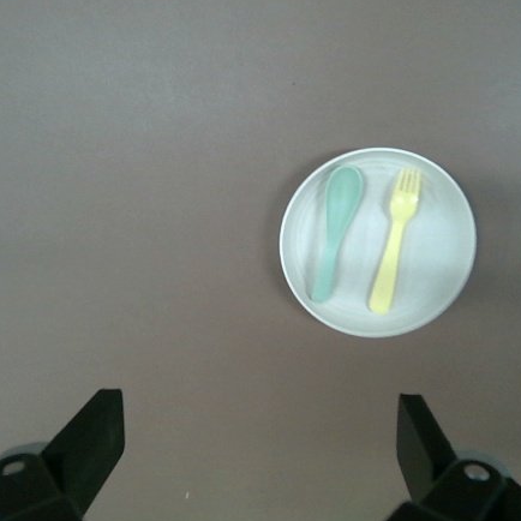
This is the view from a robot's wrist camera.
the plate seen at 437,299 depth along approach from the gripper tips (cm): 33
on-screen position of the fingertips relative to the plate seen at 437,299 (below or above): below
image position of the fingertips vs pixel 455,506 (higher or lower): higher
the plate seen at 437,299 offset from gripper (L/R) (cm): 17 to the right
